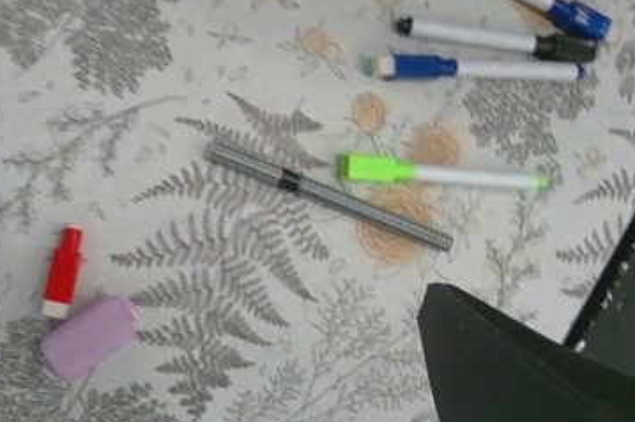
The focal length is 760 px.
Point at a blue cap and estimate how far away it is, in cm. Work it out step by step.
Pixel: (572, 16)
Edges: (552, 7), (607, 35)
Size in pixels = sqrt((607 - 552)^2 + (35 - 7)^2) = 62 px
Real size ≈ 3.2 cm
Depth = focal length * real size / size in pixels = 760 * 3.2 / 62 = 39.2 cm
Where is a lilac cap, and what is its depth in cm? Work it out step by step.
Pixel: (98, 329)
Edges: (50, 365), (132, 306)
Size in pixels = sqrt((132 - 50)^2 + (365 - 306)^2) = 101 px
Real size ≈ 4.4 cm
Depth = focal length * real size / size in pixels = 760 * 4.4 / 101 = 33.1 cm
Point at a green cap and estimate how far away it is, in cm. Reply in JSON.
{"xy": [363, 166], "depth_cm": 36.5}
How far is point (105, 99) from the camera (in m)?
0.36
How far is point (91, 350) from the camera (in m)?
0.34
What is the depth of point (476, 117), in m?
0.39
